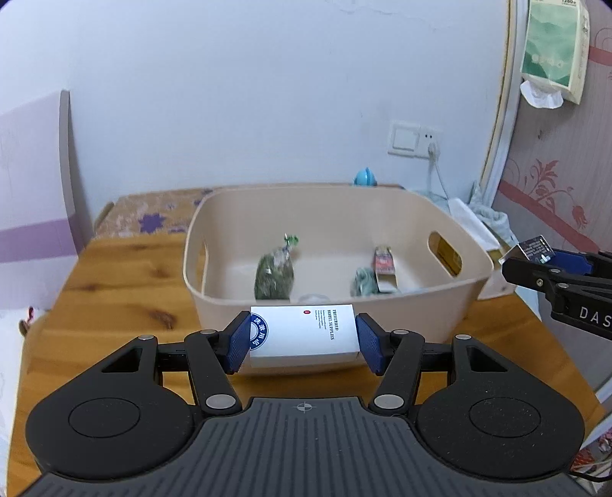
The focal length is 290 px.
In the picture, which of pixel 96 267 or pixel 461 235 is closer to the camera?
pixel 461 235

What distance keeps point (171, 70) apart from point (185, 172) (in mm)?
241

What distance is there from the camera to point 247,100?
21.65 inches

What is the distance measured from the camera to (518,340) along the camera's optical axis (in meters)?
0.308

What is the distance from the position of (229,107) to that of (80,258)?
0.428 m

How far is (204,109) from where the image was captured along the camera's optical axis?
53.6cm

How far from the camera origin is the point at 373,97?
60.5 cm

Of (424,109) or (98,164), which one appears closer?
(98,164)

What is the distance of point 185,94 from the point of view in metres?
0.504

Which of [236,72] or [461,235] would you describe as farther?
[236,72]

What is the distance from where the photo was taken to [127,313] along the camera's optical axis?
0.307m

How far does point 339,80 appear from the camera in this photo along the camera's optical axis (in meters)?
0.567

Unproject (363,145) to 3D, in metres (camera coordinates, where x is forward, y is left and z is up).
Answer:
(0.673, -0.145, 0.266)

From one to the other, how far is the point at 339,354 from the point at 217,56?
606mm

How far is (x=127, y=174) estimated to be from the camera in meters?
0.564

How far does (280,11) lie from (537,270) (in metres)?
0.635

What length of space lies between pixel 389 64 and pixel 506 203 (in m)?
0.568

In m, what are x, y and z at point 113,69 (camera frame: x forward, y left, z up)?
(0.415, 0.413, 0.393)

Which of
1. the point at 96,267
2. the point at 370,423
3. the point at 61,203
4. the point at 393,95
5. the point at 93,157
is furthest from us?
the point at 393,95

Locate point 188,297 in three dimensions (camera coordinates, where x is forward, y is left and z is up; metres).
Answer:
(0.345, 0.151, -0.059)

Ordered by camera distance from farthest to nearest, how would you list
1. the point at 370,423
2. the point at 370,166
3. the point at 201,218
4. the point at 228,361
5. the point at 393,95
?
1. the point at 370,166
2. the point at 393,95
3. the point at 201,218
4. the point at 228,361
5. the point at 370,423

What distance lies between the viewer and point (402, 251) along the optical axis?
16.57 inches

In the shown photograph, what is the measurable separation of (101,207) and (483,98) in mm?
1113
